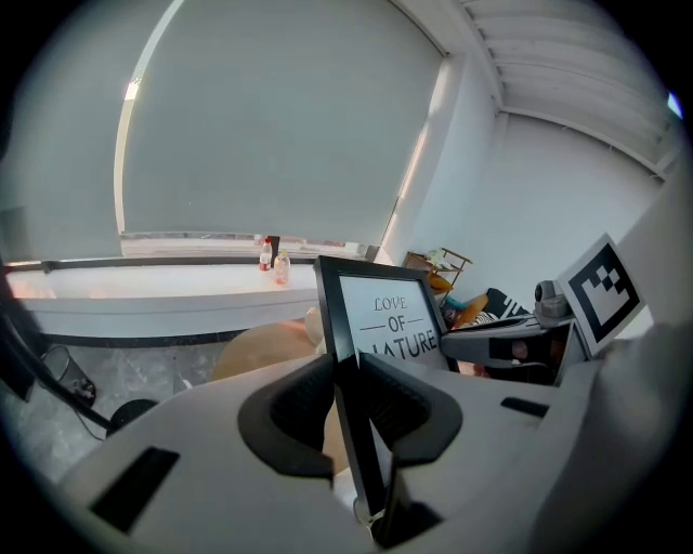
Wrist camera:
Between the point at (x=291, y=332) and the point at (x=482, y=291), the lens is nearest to the point at (x=291, y=332).
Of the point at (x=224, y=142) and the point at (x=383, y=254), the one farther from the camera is the point at (x=383, y=254).
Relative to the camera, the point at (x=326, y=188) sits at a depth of 1.011 meters.
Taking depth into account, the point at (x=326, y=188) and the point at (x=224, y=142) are 0.654 meters apart.
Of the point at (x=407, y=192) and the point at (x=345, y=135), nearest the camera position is the point at (x=345, y=135).
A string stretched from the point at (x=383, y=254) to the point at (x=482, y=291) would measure 1.575 meters.
